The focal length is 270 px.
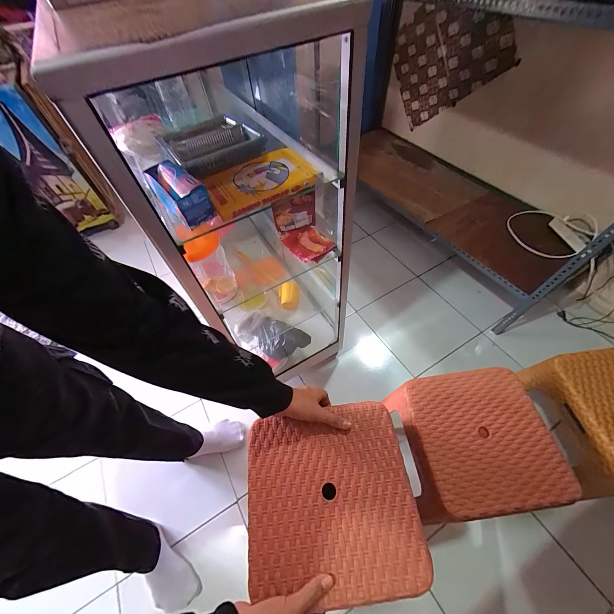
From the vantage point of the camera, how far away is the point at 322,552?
0.42m

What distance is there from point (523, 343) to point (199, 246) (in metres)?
1.34

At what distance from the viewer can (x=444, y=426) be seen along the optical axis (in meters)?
0.61

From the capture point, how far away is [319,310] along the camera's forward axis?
1147 millimetres

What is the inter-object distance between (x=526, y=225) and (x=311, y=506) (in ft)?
4.92

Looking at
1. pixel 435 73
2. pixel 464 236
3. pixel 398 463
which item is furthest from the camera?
pixel 435 73

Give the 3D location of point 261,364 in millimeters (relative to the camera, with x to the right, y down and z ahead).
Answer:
(-79, 100, 477)

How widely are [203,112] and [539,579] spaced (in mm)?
2046

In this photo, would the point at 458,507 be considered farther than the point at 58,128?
Yes

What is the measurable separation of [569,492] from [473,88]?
5.763 feet

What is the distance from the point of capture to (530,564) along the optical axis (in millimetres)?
783

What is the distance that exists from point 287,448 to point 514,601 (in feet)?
2.77

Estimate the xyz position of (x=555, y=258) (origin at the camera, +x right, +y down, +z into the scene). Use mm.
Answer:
(1071, -209, 1174)

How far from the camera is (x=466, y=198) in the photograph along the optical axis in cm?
151.6

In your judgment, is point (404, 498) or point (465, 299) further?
point (465, 299)

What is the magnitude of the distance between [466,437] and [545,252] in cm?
107.1

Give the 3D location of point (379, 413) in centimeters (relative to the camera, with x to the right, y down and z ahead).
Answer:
(14.1, 20.7, 52.9)

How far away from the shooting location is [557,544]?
790mm

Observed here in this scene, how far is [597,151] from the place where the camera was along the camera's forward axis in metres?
1.14

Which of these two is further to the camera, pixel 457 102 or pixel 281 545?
pixel 457 102

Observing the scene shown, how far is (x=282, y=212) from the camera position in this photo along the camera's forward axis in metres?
0.71

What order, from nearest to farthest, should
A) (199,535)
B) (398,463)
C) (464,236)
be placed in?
(398,463), (199,535), (464,236)

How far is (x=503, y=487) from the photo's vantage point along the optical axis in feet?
1.76
